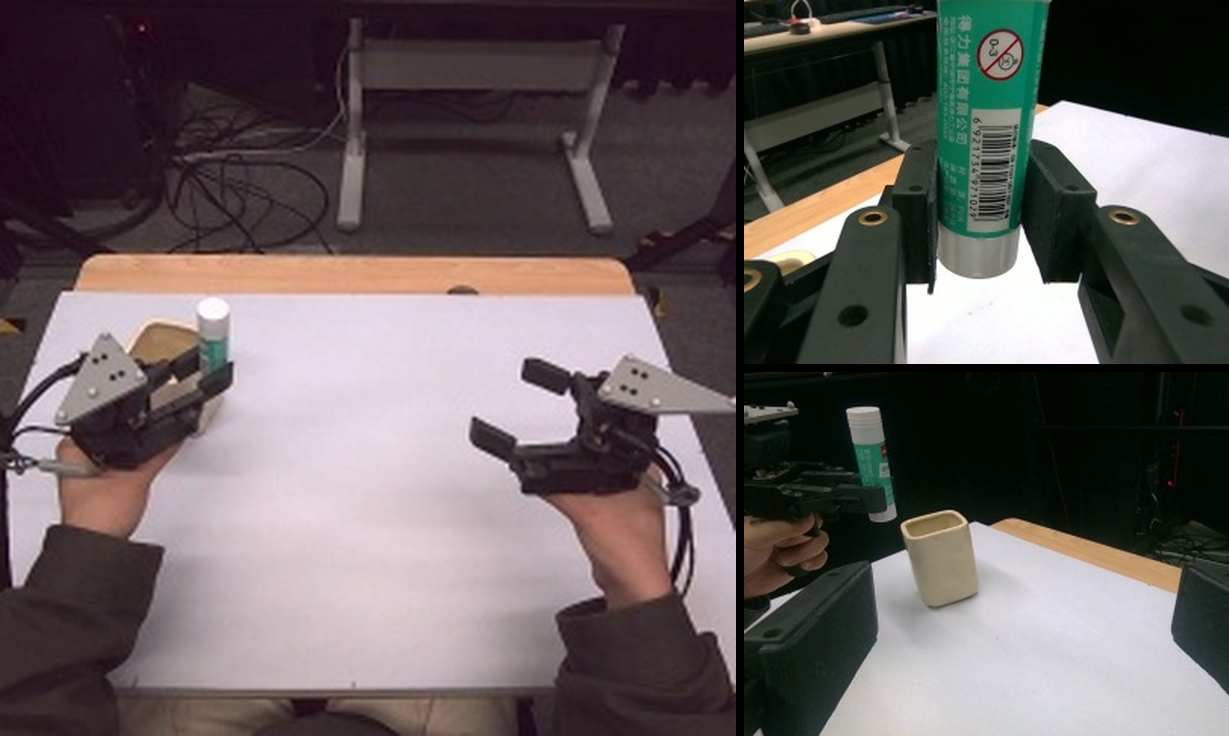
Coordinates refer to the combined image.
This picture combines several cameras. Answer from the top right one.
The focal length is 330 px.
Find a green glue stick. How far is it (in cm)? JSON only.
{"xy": [979, 114], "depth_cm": 8.0}
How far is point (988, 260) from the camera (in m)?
0.098
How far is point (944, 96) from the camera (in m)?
0.082
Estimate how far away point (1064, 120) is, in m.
0.578
